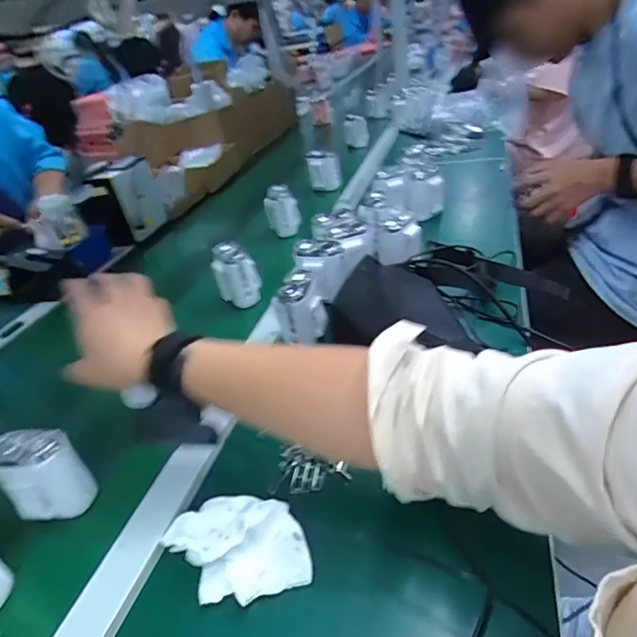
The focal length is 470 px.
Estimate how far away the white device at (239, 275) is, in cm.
70.0
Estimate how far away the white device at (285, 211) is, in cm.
89.2
